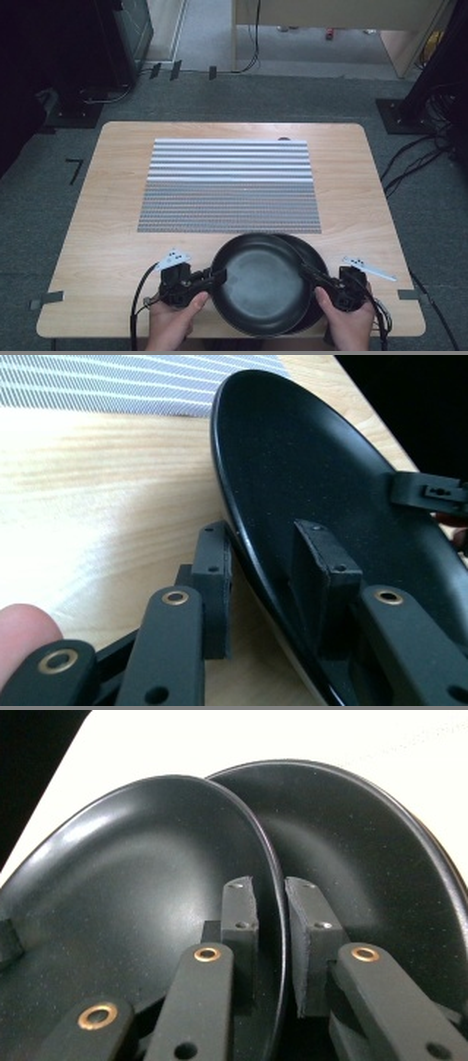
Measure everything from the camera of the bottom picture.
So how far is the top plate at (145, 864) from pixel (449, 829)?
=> approximately 6.1 inches
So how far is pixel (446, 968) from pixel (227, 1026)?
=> approximately 2.5 inches
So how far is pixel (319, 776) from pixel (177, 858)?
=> approximately 3.5 inches
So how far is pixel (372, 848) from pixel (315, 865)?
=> approximately 1.1 inches
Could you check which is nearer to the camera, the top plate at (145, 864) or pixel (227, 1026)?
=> pixel (227, 1026)
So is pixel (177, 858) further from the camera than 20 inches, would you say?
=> no
